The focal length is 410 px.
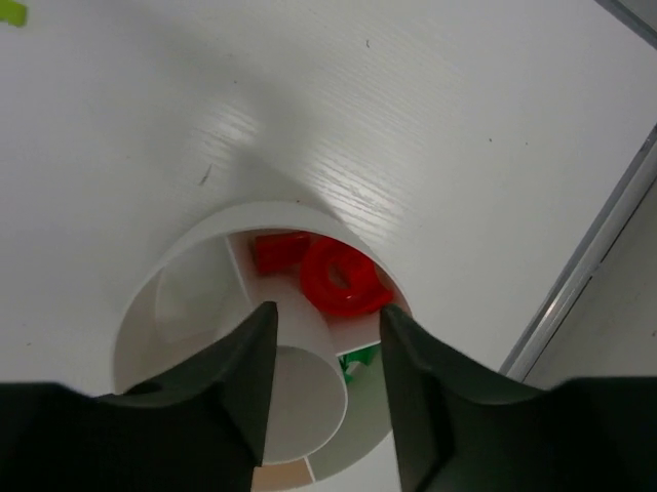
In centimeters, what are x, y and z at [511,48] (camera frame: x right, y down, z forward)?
(11.4, -13.1, 25.9)

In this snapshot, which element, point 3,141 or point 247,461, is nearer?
point 247,461

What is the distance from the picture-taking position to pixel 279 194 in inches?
10.36

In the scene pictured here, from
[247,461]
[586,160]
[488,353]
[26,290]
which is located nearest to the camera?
[247,461]

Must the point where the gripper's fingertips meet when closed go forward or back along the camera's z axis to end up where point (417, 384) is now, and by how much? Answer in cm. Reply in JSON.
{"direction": "back", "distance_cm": 5.5}

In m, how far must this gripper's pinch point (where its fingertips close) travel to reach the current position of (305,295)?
0.073

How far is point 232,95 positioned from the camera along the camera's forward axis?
0.241 meters

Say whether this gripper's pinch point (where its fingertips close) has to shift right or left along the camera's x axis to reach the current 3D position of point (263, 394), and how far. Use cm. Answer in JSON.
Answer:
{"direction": "left", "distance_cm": 2.0}

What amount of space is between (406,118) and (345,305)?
0.425ft

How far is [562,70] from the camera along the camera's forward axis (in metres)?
0.268

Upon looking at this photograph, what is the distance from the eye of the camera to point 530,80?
0.267 m

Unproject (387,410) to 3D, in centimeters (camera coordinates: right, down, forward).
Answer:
(2.9, 8.9, 22.3)

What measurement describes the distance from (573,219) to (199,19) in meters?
0.289

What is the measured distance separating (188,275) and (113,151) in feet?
0.283

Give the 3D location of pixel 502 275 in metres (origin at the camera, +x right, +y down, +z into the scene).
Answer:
(0.127, 0.019, 0.308)

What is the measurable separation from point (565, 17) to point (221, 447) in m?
0.312

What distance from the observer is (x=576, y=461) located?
0.040m

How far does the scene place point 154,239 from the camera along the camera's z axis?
0.849 ft

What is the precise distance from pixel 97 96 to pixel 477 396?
0.256 m

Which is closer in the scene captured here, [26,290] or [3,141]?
[3,141]

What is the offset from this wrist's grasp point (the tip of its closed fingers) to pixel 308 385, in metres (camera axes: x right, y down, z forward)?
(-0.011, 0.045, 0.048)

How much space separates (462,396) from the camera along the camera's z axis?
0.208 ft

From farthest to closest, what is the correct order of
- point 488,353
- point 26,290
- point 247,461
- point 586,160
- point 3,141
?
point 488,353
point 586,160
point 26,290
point 3,141
point 247,461

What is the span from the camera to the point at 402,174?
0.894ft

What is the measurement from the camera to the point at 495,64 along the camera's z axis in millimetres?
260

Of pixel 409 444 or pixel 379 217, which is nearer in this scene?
pixel 409 444

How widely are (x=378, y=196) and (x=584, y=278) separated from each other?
0.194 meters
